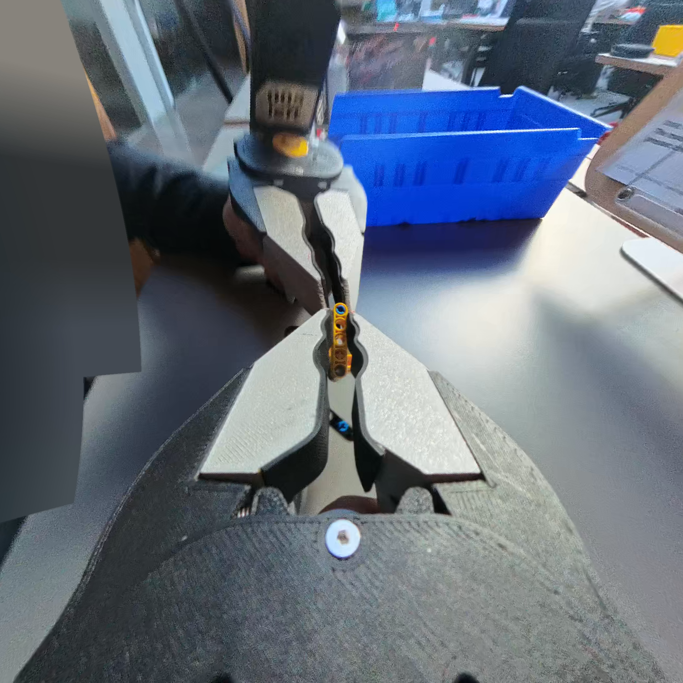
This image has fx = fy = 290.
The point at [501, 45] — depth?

130.3 cm

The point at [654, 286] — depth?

28.8 cm

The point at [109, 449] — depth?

19.5 cm

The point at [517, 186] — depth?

34.0 cm

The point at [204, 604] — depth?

4.2 cm

